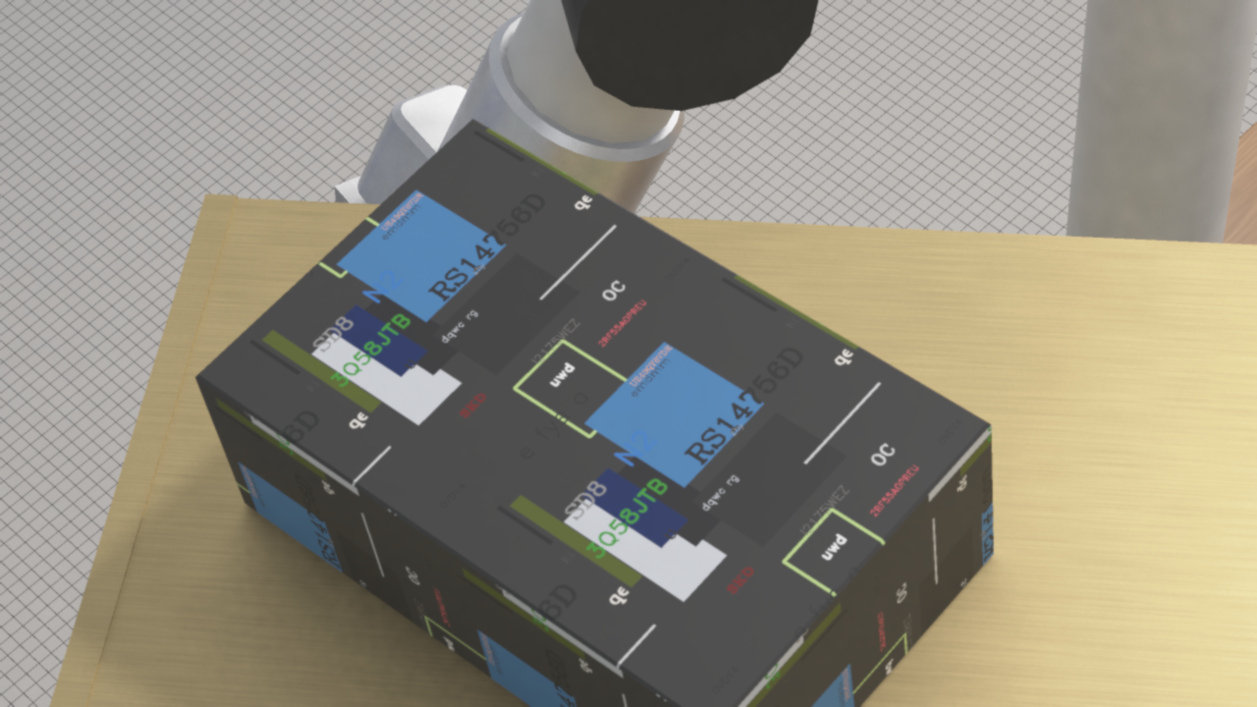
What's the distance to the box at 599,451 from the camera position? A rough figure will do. About 0.65m
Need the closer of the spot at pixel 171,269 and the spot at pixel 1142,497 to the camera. The spot at pixel 1142,497
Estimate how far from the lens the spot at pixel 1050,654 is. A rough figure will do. About 0.67m
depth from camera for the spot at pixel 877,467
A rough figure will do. About 0.64m
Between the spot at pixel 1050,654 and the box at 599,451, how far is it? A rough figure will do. About 0.12m
